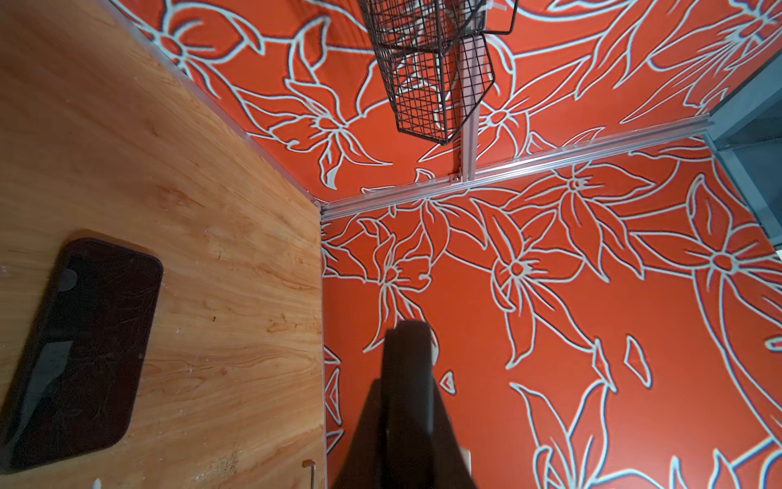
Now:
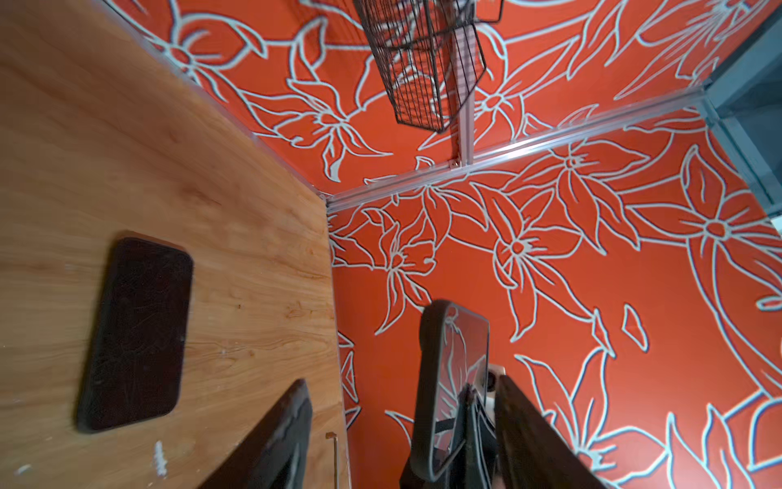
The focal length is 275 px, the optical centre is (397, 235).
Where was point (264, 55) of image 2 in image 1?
[261, 52]
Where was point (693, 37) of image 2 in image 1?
[704, 65]
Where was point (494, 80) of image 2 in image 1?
[500, 96]
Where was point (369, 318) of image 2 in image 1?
[358, 334]
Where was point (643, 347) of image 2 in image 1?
[646, 383]
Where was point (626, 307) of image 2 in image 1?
[628, 338]
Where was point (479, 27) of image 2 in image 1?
[489, 38]
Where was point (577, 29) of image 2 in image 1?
[588, 49]
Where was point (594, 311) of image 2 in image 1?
[595, 340]
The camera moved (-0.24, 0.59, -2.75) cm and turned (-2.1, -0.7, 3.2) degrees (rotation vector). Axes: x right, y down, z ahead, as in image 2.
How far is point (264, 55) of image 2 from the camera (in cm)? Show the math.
Same point in image 1: (261, 52)
Lens distortion: small, but non-square pixels can throw off triangulation
Depth ≈ 40.2 cm
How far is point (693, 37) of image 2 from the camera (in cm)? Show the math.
Same point in image 1: (704, 65)
Lens distortion: small, but non-square pixels can throw off triangulation
Depth ≈ 50.3 cm
